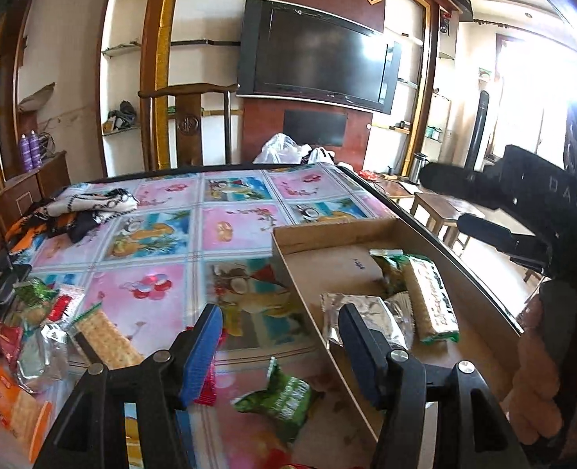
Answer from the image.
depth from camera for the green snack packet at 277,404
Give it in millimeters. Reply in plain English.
Measured from the camera, the green snack packet at 277,404 is 127 millimeters away.
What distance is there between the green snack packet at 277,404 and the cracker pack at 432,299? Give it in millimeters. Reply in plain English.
The direct distance between the green snack packet at 277,404 and the cracker pack at 432,299 works out to 178 millimeters.
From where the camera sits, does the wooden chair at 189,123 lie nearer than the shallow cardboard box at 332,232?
No
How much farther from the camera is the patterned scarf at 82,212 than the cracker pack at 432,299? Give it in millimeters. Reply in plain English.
From the camera, the patterned scarf at 82,212 is more distant than the cracker pack at 432,299 by 92 millimeters.
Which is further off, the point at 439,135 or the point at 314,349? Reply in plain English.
Of the point at 439,135 and the point at 314,349, the one farther from the camera is the point at 439,135.
